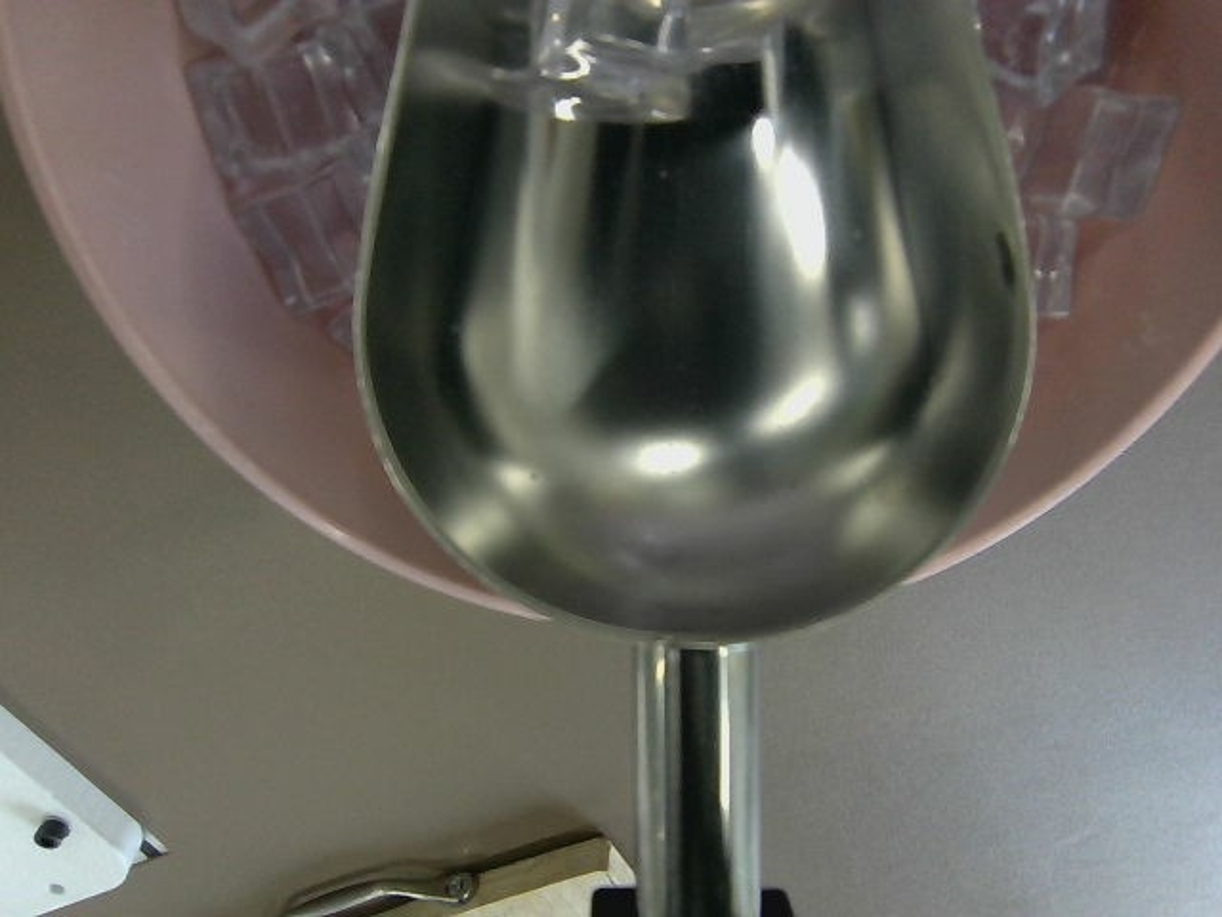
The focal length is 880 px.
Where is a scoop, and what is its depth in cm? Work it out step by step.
Pixel: (694, 316)
Edge pixels: (382, 457), (1001, 457)
Size in the image = 1001 − 382 = 619 px
Physical size ≈ 8.6 cm
Distance from the camera = focal length × physical size ÷ size in the image = 880 × 8.6 ÷ 619 = 12.2 cm
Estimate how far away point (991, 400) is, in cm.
12.5
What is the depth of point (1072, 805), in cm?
35.5
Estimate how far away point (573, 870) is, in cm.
35.1
